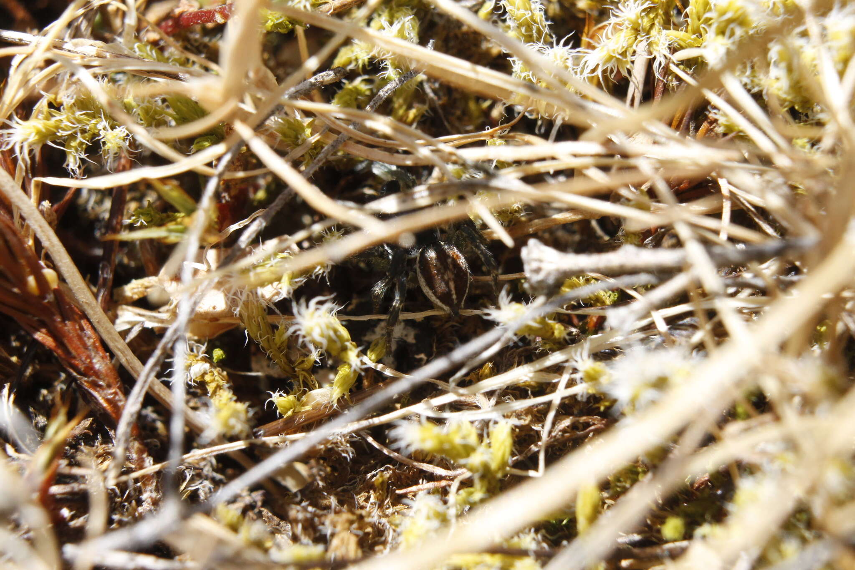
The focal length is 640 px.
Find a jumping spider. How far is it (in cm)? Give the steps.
Pixel: (431, 267)
Edge pixels: (371, 295), (484, 244)
Size in the image = √((484 - 371)² + (295 - 244)²) = 124 px
Real size ≈ 1.1 cm
Depth = focal length × real size / size in the image = 640 × 1.1 / 124 = 5.7 cm
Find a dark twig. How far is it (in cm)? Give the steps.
Pixel: (351, 414)
Edge pixels: (86, 547), (642, 273)
Size in the image = √((642 - 86)² + (547 - 273)²) = 620 px
Real size ≈ 3.7 cm
Depth = focal length × real size / size in the image = 640 × 3.7 / 620 = 3.8 cm
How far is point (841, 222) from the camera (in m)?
0.034
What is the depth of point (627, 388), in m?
0.036
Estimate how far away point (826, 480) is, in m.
0.033
